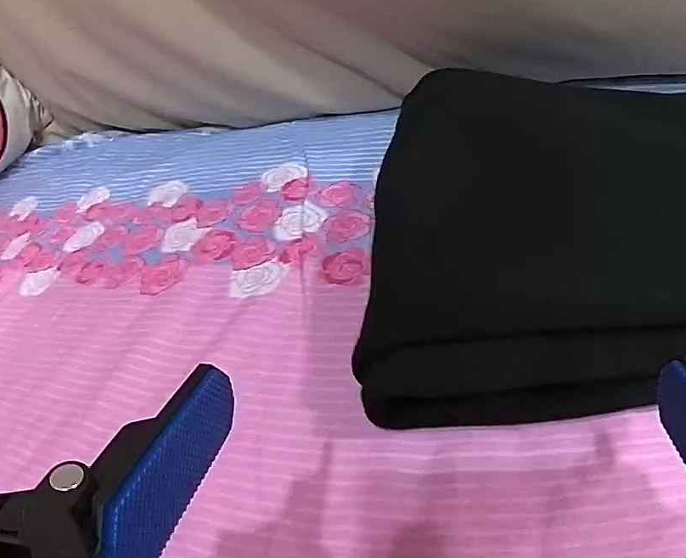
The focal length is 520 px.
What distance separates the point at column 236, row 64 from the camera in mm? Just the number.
399
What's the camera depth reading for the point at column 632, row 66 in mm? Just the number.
317
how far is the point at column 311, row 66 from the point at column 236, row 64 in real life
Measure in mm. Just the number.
65
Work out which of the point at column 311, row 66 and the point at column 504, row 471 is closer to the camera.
point at column 504, row 471
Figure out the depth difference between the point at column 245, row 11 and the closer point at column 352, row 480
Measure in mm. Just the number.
160
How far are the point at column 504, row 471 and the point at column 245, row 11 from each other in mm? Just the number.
349
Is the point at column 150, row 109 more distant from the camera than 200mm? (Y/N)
Y
